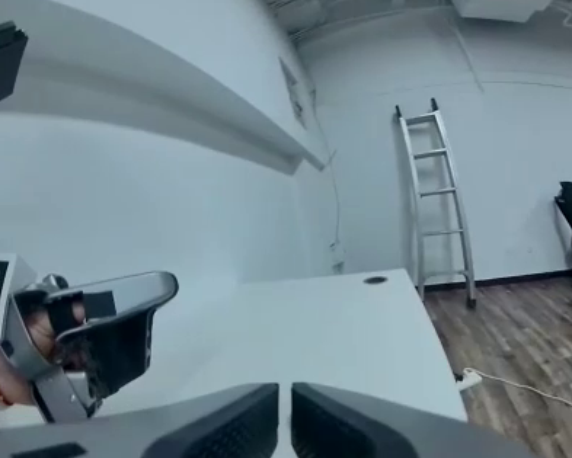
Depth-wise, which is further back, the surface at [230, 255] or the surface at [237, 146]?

The surface at [237, 146].

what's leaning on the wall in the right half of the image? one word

Ladder

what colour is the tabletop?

white

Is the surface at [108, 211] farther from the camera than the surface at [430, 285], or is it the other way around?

The surface at [430, 285].

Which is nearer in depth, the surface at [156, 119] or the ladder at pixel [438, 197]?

The surface at [156, 119].

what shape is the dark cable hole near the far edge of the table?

round, looks oval from here

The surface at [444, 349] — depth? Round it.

1.16 m.

